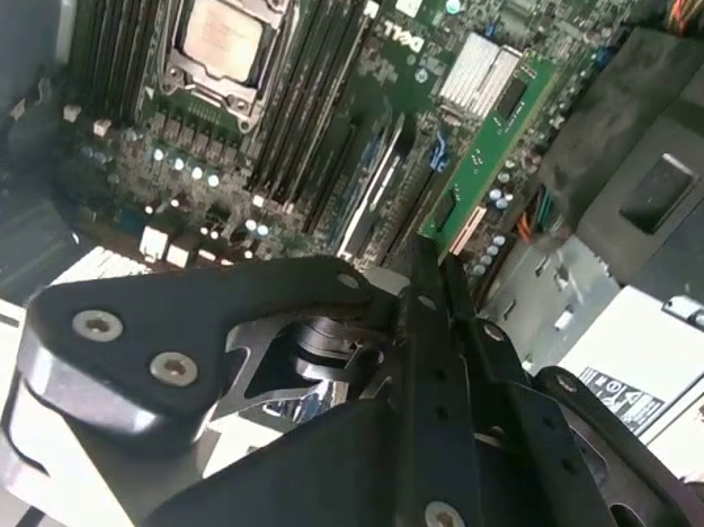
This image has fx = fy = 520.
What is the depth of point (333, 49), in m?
0.325
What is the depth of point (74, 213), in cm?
38.0
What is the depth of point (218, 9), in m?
0.314
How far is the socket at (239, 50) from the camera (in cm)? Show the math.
True span ≈ 7.2 cm
Edge pixels: (171, 27), (283, 66)
Span in pixels = √((283 - 171)² + (66 - 27)²) = 119 px
Depth = focal length × true span / span in pixels = 520 × 7.2 / 119 = 31.5 cm
